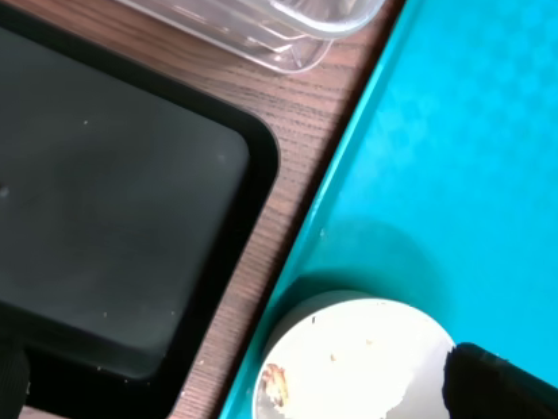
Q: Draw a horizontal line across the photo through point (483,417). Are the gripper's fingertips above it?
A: yes
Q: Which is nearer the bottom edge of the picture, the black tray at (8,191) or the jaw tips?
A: the jaw tips
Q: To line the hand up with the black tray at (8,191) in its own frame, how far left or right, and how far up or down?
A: left by 12.9 centimeters, down by 2.9 centimeters
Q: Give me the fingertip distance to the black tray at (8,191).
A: ~20.3 centimeters
